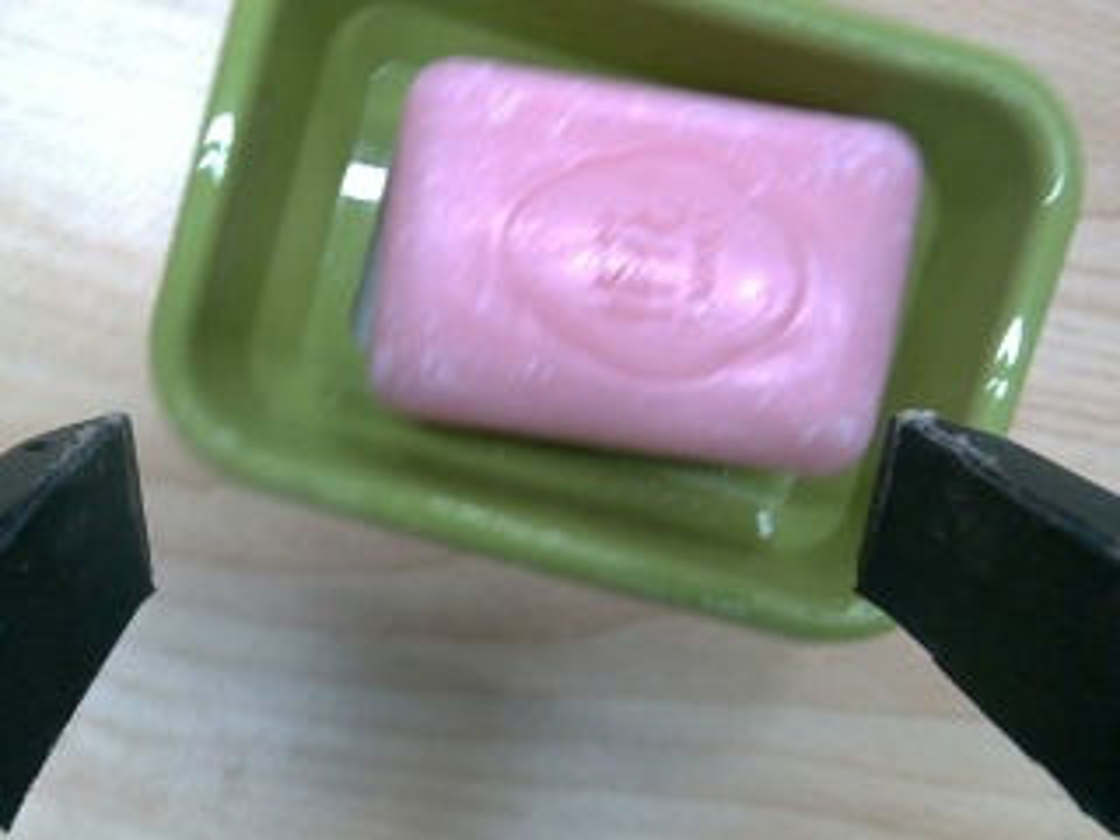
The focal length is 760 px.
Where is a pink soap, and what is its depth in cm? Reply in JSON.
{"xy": [638, 264], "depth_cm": 10.5}
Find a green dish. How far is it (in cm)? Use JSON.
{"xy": [246, 351], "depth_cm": 13.0}
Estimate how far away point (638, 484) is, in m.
0.140
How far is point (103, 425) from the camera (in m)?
0.084
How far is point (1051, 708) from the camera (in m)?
0.067
